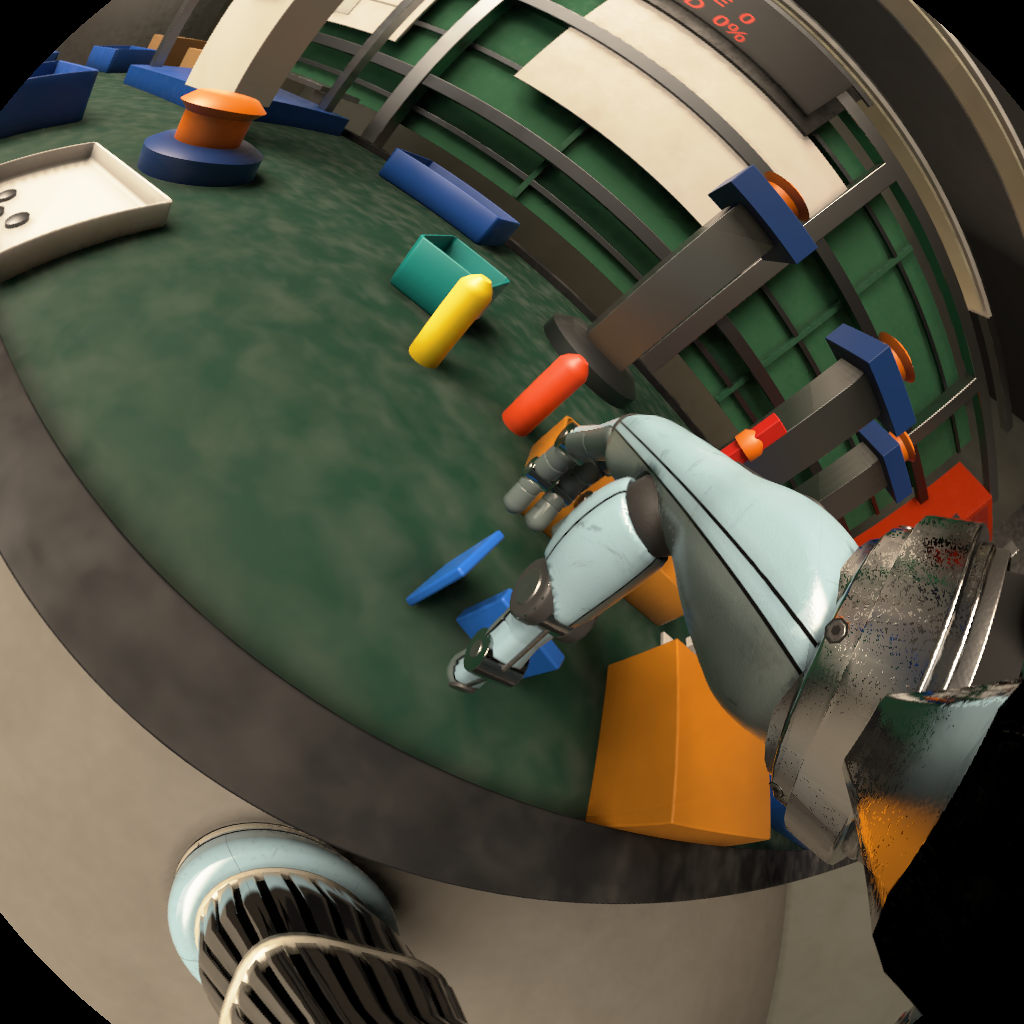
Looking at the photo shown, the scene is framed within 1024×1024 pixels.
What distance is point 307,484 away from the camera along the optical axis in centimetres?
21.5

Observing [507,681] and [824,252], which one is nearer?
[507,681]

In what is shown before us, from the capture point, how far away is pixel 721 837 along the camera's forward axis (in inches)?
7.76

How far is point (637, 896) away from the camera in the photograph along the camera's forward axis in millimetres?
162

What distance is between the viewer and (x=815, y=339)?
1.414 metres

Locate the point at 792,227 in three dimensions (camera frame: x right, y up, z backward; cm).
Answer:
(46.7, 47.4, -40.9)

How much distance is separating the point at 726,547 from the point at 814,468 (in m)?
2.314

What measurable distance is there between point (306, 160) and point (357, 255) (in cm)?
46.7

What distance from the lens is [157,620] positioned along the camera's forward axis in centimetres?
10.5

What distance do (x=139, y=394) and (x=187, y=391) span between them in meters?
0.034

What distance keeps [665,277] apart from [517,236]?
3430mm

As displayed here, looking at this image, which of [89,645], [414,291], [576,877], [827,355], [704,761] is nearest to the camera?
[89,645]

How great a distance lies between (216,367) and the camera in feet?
0.659

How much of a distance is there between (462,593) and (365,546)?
0.233 ft

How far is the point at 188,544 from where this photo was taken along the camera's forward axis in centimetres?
14.7

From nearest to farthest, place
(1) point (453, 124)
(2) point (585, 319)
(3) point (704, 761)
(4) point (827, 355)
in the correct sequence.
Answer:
(3) point (704, 761), (2) point (585, 319), (1) point (453, 124), (4) point (827, 355)

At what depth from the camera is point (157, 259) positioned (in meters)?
0.188

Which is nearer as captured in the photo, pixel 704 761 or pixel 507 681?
pixel 507 681

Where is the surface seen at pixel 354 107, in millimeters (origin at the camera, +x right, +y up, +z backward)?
(-1705, 4379, -2346)

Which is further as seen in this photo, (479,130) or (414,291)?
(479,130)

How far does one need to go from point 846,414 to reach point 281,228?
945 millimetres

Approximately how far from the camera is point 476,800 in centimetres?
15.4

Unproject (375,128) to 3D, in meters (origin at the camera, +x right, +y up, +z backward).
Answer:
(-0.651, 1.830, -1.143)
